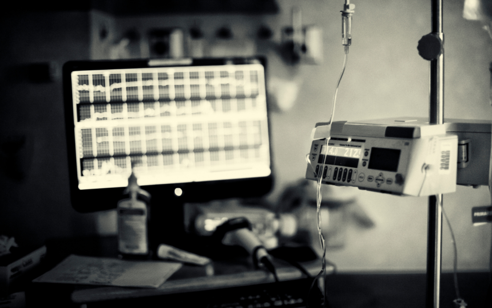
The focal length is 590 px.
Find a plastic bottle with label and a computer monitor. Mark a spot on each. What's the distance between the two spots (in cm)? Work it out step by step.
Plastic bottle with label: pixel (134, 222), depth: about 118.2 cm
Computer monitor: pixel (166, 130), depth: about 128.1 cm
Difference in the image plane: about 19.4 cm
Depth difference = 128.1 - 118.2 = 9.9 cm
Total distance = sqrt(difference in the image plane^2 + depth difference^2) = sqrt(19.4^2 + 9.9^2) = 21.8 cm
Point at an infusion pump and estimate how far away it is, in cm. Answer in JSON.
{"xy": [385, 157], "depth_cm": 94.3}
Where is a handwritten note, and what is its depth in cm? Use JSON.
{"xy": [110, 272], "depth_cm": 111.4}
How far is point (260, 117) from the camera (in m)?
1.32
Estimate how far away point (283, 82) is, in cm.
164.8
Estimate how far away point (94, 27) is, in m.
1.58
